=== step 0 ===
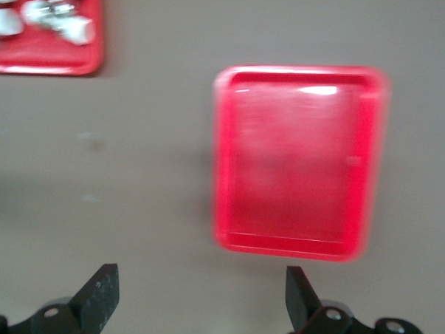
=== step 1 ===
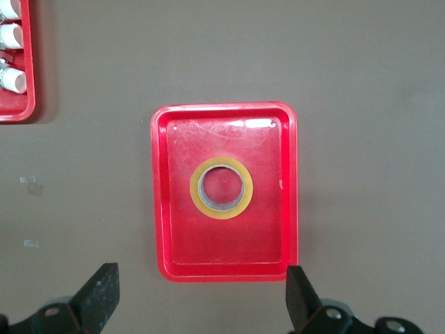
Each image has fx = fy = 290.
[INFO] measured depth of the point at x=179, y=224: 566 millimetres
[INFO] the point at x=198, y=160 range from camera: 555 millimetres
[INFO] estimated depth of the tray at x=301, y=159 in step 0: 513 millimetres
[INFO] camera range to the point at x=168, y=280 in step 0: 611 millimetres
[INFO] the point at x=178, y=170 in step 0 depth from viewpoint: 557 millimetres
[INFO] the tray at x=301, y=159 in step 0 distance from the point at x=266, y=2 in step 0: 271 millimetres
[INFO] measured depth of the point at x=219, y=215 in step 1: 511 millimetres
